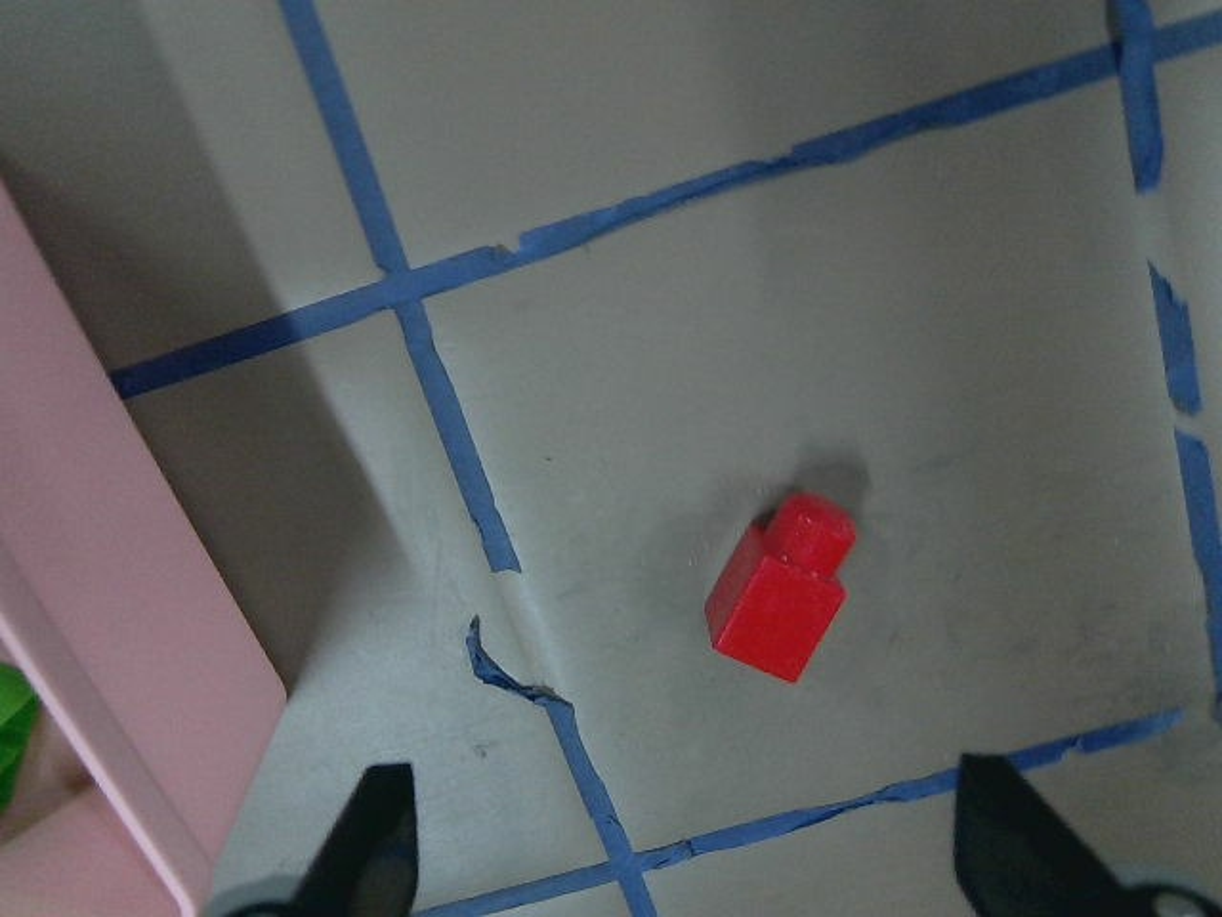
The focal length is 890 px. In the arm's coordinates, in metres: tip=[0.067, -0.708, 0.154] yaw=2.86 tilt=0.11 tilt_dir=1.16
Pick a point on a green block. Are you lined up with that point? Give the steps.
Green block: pixel (20, 702)
Where the gripper would land: (655, 527)
Gap right in the image ≈ -0.225 m
Gap up in the image ≈ -0.056 m
Image right, in the arm's axes = (cos(yaw), sin(yaw)) = (cos(2.86), sin(2.86)) = (-0.961, 0.278)
Image up, in the arm's axes = (-sin(yaw), cos(yaw)) = (-0.278, -0.961)
Move = gap right · image right + gap up · image up = -0.225 · (-0.961, 0.278) + (-0.056) · (-0.278, -0.961) = (0.232, -0.009) m
Goal = tip + move = (0.067, -0.708) + (0.232, -0.009) = (0.299, -0.717) m
Length of the move = √(0.232² + (-0.009)²) = 0.232 m
Lined up (within 0.02 m)? 0.232 ≥ 0.02, so no
